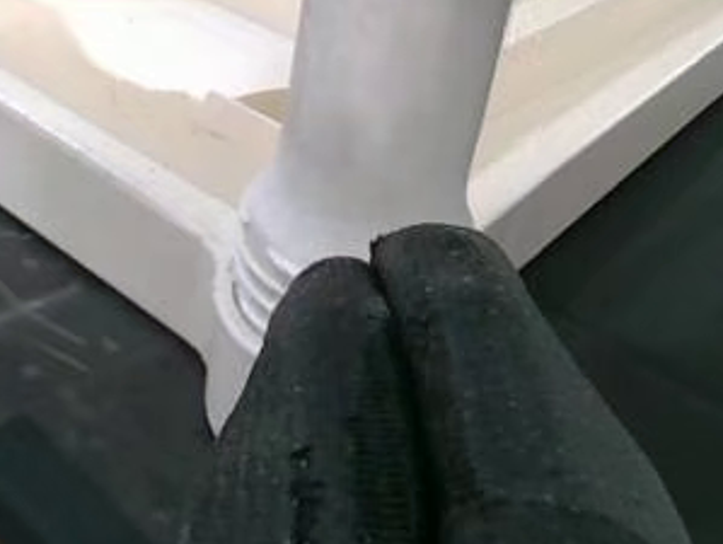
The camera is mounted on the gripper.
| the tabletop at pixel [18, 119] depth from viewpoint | 0.256 meters |
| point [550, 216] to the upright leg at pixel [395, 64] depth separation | 0.141 meters |
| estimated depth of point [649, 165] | 0.377 meters |
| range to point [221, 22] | 0.378 meters |
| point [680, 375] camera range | 0.286 meters |
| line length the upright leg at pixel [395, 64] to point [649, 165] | 0.250 meters |
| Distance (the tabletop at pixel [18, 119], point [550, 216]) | 0.154 meters |
